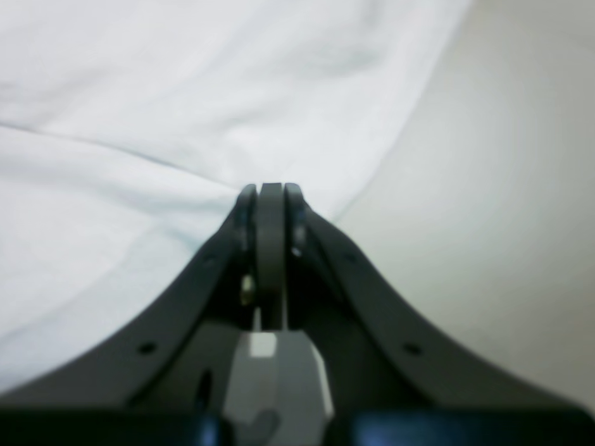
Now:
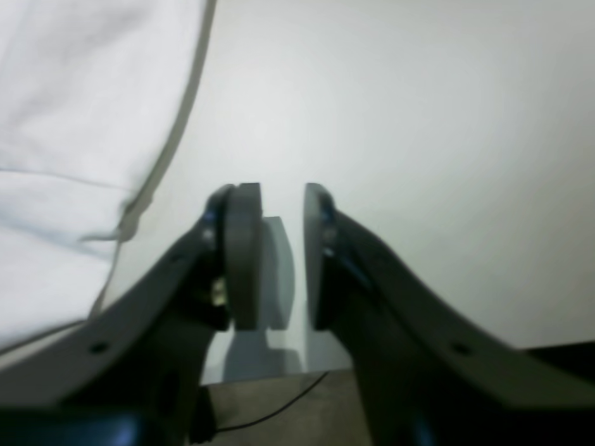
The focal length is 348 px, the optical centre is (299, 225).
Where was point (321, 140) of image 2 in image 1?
[479, 216]
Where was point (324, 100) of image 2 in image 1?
[488, 180]
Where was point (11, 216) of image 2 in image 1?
[158, 216]
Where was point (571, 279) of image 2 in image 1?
out of view
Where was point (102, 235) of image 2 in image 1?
hidden
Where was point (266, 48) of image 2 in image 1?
[453, 115]
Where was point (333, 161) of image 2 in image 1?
[483, 237]
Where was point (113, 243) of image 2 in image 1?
hidden
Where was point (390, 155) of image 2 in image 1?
[526, 245]
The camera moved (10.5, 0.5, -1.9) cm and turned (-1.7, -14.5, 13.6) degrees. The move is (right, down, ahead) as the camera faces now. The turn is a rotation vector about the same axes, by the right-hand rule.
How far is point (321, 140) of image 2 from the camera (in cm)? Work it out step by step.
Match in image 1: (479, 216)
Lens distortion: small
Corrected for the turn = (479, 216) rotated by (1.7, 14.5, -13.6) degrees = (600, 141)
Shift in x = 600 − 321 = 279 px
Pixels from centre = 600 − 299 = 301 px
Depth = (focal length × move right − pixels from centre × move ahead) / shift = (348 × 10.5 − 301 × (-1.9)) / 279 = (3654 − (-571.9)) / 279 = 4225.9 / 279 = 15.1 cm
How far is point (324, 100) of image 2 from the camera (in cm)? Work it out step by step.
Match in image 1: (488, 180)
Lens distortion: small
Corrected for the turn = (488, 180) rotated by (1.7, 14.5, -13.6) degrees = (602, 96)
Shift in x = 602 − 324 = 278 px
Pixels from centre = 602 − 299 = 303 px
Depth = (focal length × move right − pixels from centre × move ahead) / shift = (348 × 10.5 − 303 × (-1.9)) / 278 = (3654 − (-575.7)) / 278 = 4229.7 / 278 = 15.2 cm
